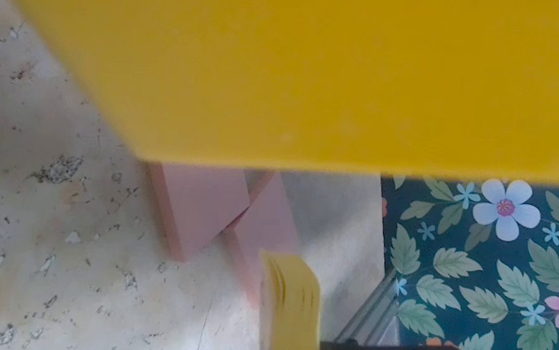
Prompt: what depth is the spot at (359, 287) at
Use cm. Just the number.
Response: 59.7

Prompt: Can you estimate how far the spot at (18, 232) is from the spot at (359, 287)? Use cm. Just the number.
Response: 47.6

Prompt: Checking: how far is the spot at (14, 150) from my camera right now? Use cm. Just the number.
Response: 19.0

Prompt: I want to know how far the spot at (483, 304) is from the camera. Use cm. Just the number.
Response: 68.9

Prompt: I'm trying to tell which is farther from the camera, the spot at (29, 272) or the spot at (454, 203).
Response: spot at (454, 203)

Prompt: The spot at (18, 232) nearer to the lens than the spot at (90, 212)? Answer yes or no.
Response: Yes

